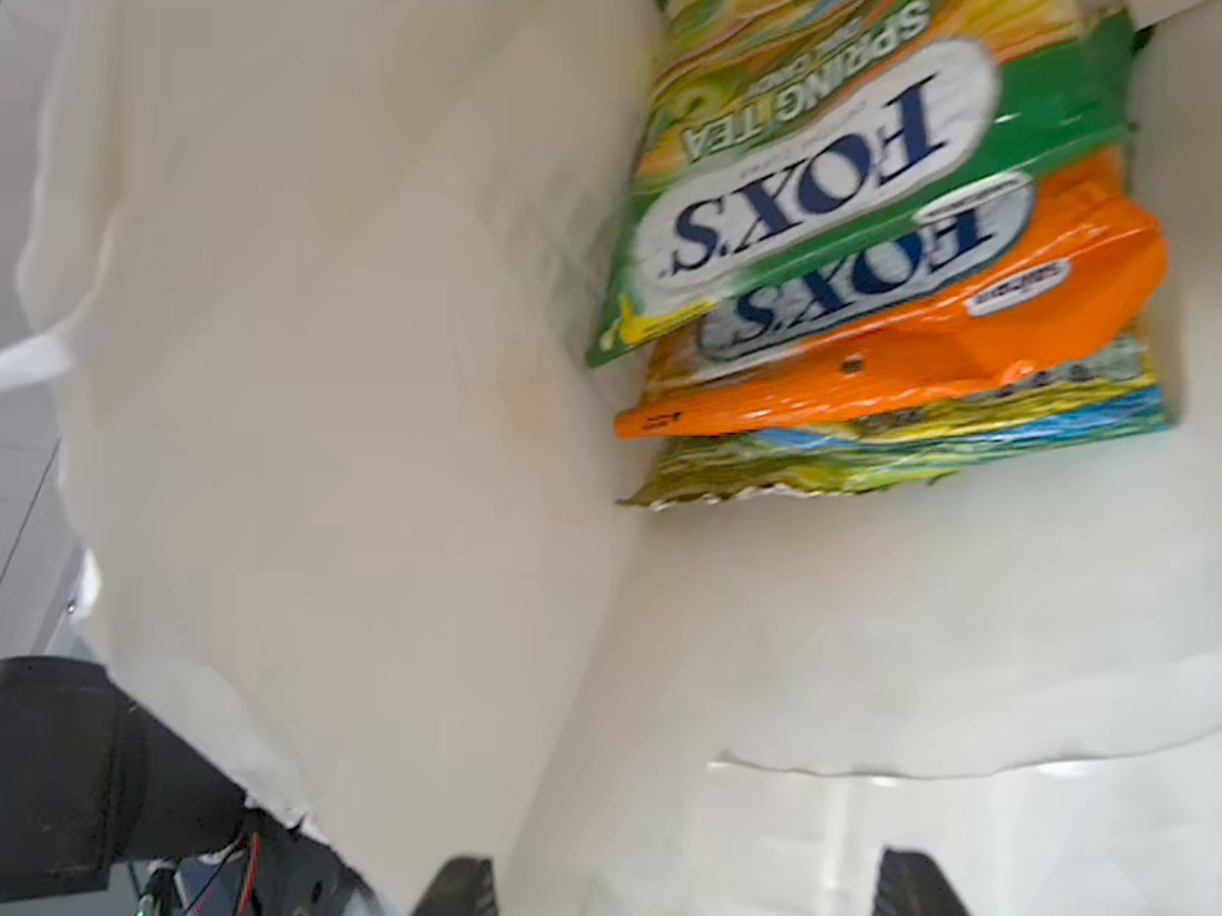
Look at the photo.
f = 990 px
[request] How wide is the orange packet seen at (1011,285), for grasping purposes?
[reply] ~3.4 cm
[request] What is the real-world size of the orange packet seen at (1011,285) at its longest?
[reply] ~13.4 cm
